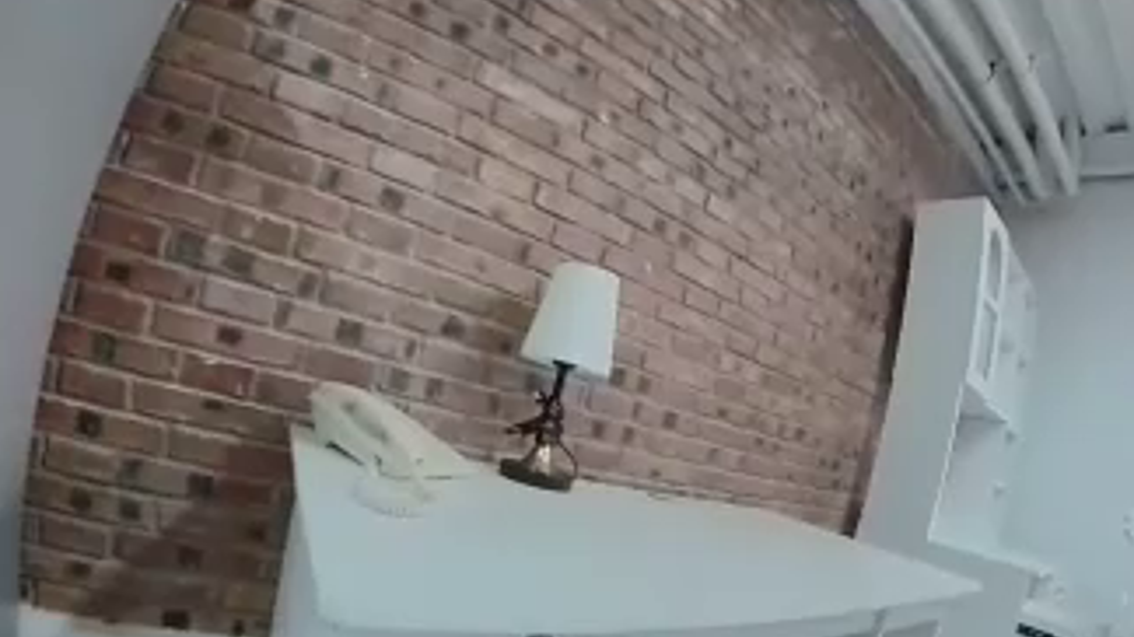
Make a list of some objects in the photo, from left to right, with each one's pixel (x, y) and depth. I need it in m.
1. white telephone: [404, 463], 0.618 m
2. table lamp: [572, 327], 0.840 m

